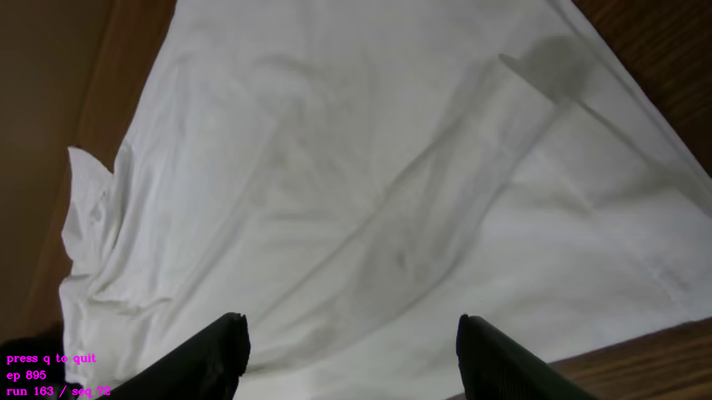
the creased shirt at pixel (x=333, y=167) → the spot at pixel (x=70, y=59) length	0.388 m
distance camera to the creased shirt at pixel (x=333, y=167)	0.217 m
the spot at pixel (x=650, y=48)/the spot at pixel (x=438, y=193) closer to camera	the spot at pixel (x=650, y=48)
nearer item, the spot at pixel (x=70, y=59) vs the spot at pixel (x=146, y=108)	the spot at pixel (x=146, y=108)
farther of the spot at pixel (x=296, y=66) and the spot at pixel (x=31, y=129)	the spot at pixel (x=31, y=129)
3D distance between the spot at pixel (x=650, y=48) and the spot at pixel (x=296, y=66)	0.177 m
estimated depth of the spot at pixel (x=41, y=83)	0.410 m
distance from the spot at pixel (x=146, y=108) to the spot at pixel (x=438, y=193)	0.310 m
